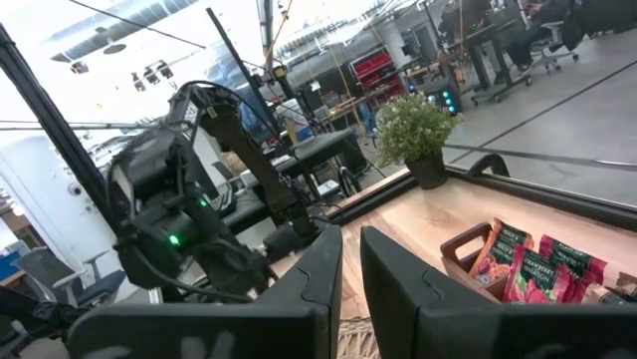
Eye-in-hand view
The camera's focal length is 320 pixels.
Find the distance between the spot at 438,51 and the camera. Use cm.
408.3 cm.
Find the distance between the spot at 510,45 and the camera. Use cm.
395.9 cm.
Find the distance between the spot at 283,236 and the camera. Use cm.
78.3 cm.
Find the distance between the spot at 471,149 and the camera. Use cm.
318.4 cm.
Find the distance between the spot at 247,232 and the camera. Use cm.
115.5 cm.
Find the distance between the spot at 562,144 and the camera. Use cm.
248.8 cm.
